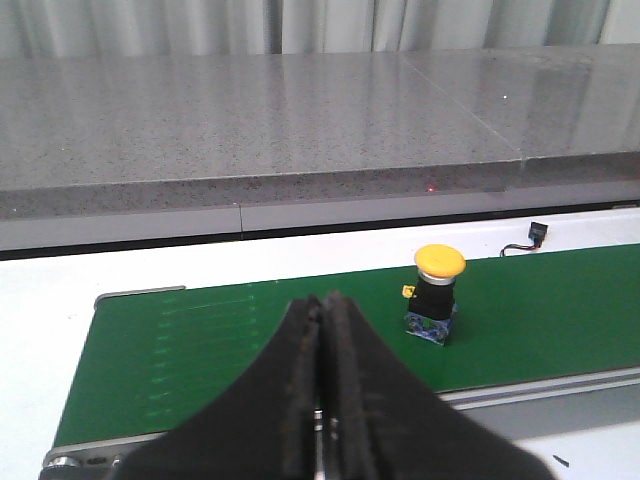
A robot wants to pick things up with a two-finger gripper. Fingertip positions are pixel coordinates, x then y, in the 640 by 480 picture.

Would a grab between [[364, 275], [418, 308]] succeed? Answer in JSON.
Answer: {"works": false, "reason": "slips"}

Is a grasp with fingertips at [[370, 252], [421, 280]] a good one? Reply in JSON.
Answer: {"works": false, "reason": "finger_hits_object"}

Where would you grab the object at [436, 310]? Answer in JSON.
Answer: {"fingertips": [[398, 280], [473, 294]]}

